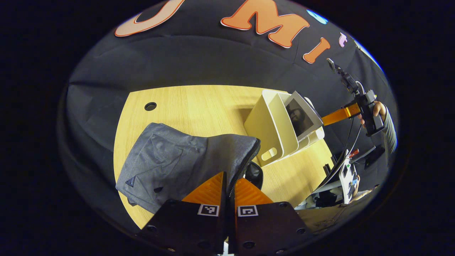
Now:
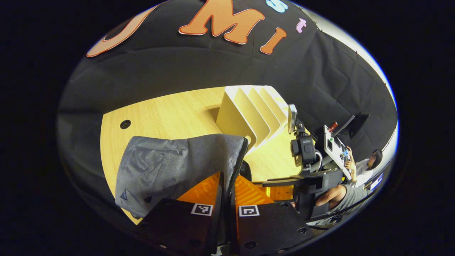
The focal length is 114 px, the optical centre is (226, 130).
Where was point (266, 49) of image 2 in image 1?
[309, 58]
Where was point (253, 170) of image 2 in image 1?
[266, 181]
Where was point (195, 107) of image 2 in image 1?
[226, 103]
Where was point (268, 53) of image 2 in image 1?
[310, 62]
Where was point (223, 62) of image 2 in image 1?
[264, 62]
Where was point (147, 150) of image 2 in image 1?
[165, 142]
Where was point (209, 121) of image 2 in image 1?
[237, 121]
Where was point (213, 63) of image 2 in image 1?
[254, 61]
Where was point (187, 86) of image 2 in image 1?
[223, 81]
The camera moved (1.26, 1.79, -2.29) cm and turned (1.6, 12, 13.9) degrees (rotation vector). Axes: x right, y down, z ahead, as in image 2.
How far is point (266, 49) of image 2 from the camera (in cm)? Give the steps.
Same point in image 1: (309, 58)
Lens distortion: too large to triangulate
Estimated depth ≈ 56.0 cm
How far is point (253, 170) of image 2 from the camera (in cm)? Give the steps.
Same point in image 1: (266, 181)
Lens distortion: too large to triangulate
Estimated depth ≈ 40.2 cm
